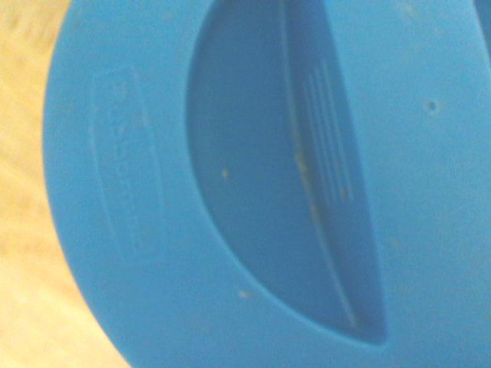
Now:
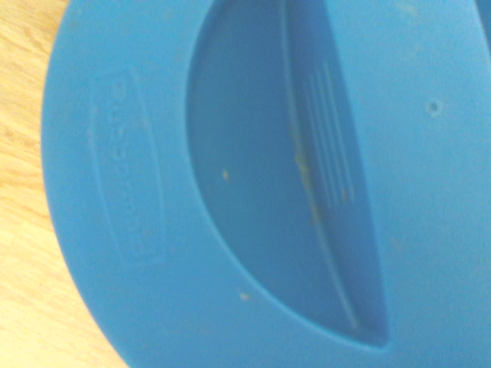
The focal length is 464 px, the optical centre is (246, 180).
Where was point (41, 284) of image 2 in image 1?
[38, 353]
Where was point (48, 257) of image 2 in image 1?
[49, 329]
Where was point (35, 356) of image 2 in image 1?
out of view
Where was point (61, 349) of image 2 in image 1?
out of view
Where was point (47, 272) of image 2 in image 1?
[45, 342]
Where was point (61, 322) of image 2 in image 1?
out of view
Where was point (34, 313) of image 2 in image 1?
out of view
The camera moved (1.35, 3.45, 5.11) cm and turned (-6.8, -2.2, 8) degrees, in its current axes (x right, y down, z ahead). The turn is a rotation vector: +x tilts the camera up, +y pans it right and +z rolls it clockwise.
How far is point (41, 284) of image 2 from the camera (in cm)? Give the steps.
Same point in image 1: (38, 353)
Lens distortion: small
With the camera's turn undone = (38, 353) rotated by (6.8, 2.2, -8) degrees = (87, 315)
Shift in x = 87 − 41 = 46 px
Pixels from centre = 87 − 246 = -159 px
Depth = (focal length × move right − pixels from centre × move ahead) / shift = (464 × 1.35 − (-159) × 5.11) / 46 = (626.4 − (-812.49)) / 46 = 1438.89 / 46 = 31.3 cm
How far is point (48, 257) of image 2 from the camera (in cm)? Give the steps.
Same point in image 1: (49, 329)
Lens distortion: small
With the camera's turn undone = (49, 329) rotated by (6.8, 2.2, -8) degrees = (93, 292)
Shift in x = 93 − 48 = 45 px
Pixels from centre = 93 − 246 = -153 px
Depth = (focal length × move right − pixels from centre × move ahead) / shift = (464 × 1.35 − (-153) × 5.11) / 45 = (626.4 − (-781.83)) / 45 = 1408.23 / 45 = 31.3 cm
